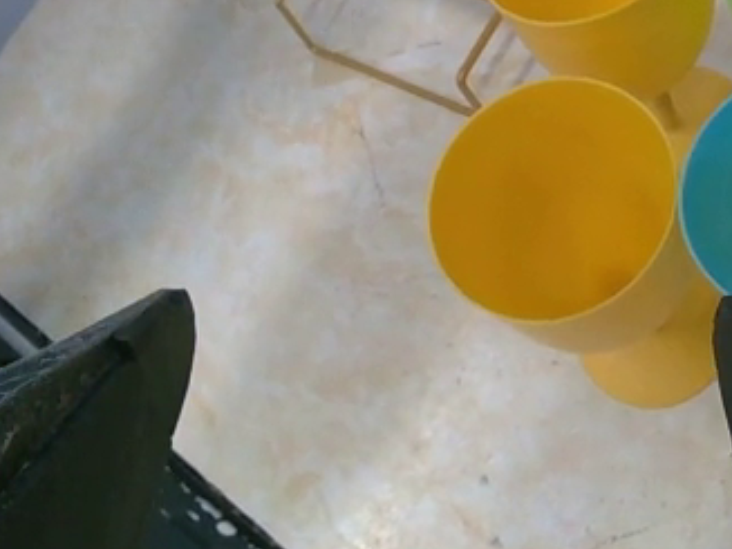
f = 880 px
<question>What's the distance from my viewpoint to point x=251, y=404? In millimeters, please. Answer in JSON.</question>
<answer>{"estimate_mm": 507}</answer>
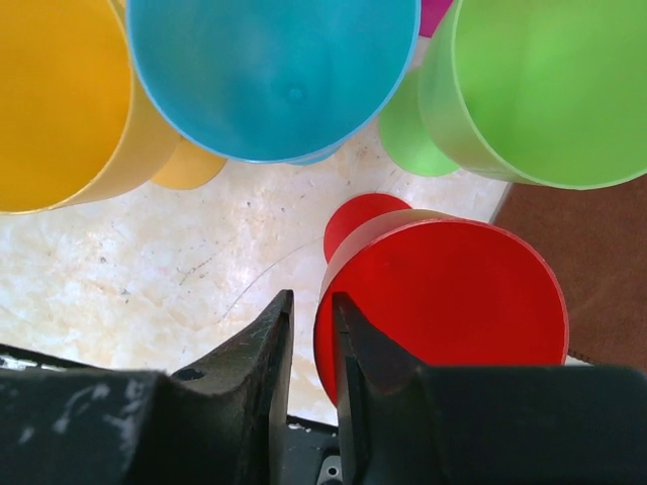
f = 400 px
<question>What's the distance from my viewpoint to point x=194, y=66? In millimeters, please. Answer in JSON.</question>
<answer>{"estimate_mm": 146}</answer>
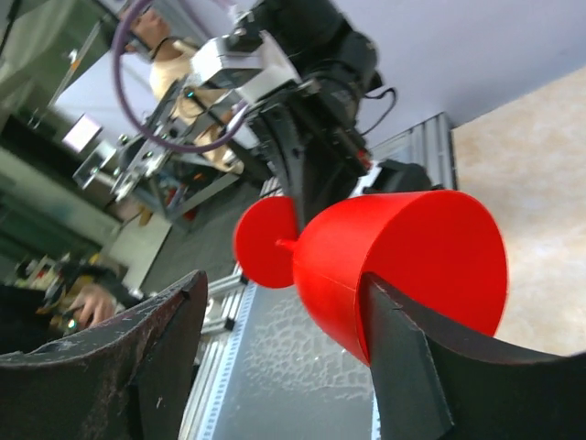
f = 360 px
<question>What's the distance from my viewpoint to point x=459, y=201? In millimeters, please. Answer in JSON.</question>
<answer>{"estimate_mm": 149}</answer>
